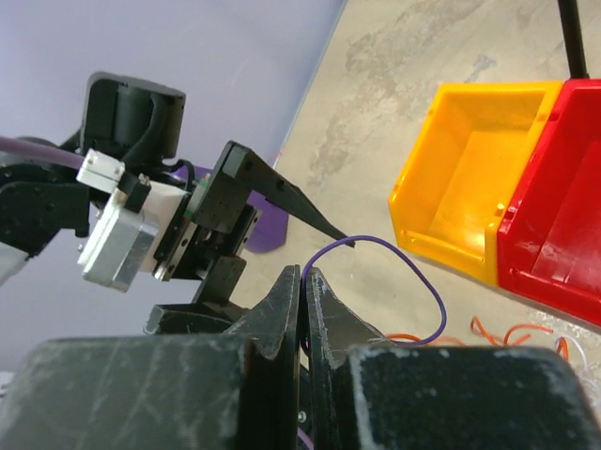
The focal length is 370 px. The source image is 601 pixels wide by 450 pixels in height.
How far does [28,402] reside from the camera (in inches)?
1.18

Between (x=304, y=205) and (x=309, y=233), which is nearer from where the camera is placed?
(x=304, y=205)

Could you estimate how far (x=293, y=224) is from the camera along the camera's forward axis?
0.627m

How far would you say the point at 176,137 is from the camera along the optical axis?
295 millimetres

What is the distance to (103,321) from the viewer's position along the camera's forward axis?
0.664 meters

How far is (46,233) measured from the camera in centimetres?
26.7

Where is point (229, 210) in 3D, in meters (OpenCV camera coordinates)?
(-0.057, -0.015, 0.271)

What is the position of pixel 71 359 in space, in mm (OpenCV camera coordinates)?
(-21, 11, 32)

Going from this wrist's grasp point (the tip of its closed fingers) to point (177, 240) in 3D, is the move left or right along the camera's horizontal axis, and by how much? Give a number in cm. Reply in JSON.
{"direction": "left", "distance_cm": 8.9}

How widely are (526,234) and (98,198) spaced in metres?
0.347

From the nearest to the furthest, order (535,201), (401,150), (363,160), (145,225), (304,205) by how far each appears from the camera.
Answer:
(145,225) < (304,205) < (535,201) < (401,150) < (363,160)

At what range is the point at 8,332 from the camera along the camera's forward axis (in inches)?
22.82

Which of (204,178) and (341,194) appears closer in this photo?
(204,178)

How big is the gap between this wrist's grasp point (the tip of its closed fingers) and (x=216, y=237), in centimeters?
16.0

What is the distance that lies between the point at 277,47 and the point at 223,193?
58.6 cm

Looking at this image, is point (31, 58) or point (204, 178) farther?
point (31, 58)

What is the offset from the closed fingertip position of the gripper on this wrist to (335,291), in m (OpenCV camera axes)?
(0.040, 0.067, 0.368)

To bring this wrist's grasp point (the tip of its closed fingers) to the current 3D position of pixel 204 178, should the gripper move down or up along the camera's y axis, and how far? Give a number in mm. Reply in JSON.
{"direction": "up", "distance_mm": 53}

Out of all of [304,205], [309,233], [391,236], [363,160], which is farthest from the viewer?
[309,233]

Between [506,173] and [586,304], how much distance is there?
0.164 meters

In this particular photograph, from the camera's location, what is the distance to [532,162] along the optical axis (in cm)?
30.0

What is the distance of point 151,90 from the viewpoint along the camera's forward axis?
0.266 meters

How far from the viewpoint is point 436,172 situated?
41.6cm

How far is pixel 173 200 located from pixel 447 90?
0.991ft

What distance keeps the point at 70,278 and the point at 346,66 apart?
0.604 m

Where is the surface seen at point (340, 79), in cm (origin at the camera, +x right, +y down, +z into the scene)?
(5.8, -27.2, 66.1)

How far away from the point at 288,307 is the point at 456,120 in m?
0.383
